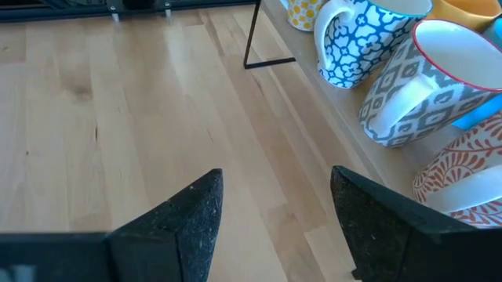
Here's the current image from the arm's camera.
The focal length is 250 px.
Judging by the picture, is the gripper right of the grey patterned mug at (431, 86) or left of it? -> Left.
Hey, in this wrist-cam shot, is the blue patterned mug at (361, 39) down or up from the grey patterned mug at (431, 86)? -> Up.
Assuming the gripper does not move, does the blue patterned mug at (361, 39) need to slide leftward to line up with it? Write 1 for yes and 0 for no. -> 1
